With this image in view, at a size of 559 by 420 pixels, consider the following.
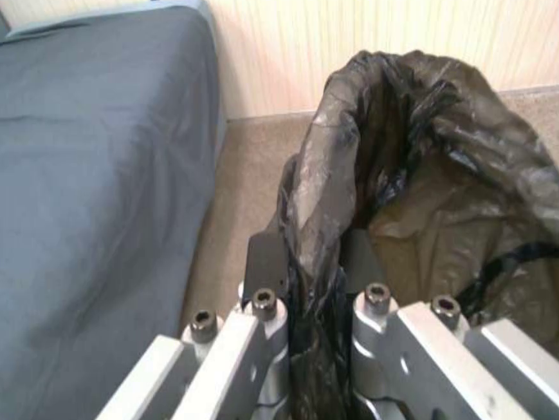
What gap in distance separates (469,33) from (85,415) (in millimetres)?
869

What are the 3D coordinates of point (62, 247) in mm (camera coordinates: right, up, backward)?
(-244, -31, -348)

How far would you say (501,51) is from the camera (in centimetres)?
72.2

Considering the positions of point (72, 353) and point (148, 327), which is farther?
point (148, 327)

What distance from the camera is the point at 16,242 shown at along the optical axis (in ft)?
1.117

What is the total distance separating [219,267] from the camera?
2.176 feet

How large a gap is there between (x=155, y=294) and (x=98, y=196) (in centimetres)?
12.9

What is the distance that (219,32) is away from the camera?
788 millimetres

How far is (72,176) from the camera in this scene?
389mm

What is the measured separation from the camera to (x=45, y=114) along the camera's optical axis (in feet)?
1.616

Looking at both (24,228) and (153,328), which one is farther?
(153,328)

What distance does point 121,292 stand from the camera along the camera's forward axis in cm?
39.4

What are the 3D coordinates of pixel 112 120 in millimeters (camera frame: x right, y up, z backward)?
(-242, 97, -453)

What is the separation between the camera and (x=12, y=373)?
0.945 ft

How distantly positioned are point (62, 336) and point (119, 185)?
14.5cm

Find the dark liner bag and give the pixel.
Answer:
(418, 174)

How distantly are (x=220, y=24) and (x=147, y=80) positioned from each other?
32.6 centimetres

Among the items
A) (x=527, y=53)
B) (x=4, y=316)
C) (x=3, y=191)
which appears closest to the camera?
(x=4, y=316)
